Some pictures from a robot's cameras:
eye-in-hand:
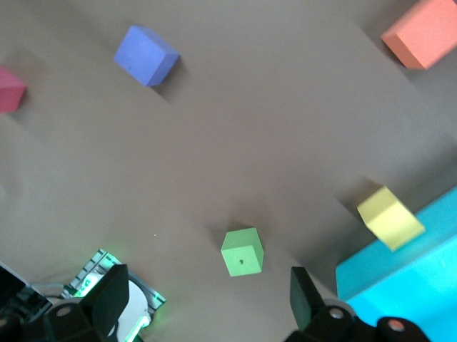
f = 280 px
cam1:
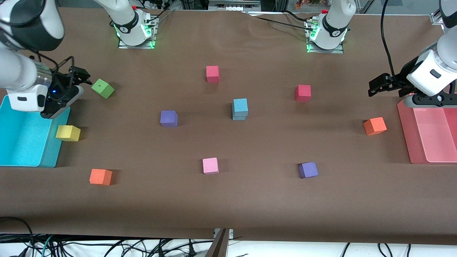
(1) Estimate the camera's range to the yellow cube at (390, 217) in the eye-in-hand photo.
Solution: ~42.0 centimeters
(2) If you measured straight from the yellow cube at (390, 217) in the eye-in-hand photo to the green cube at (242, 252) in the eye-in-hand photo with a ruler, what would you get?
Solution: ~24.5 centimeters
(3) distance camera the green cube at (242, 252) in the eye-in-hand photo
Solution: ~49.0 centimeters
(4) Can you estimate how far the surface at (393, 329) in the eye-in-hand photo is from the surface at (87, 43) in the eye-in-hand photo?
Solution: ~55.3 centimeters
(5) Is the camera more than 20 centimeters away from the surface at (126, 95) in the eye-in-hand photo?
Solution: yes
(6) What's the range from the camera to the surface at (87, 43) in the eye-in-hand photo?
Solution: ~46.9 centimeters
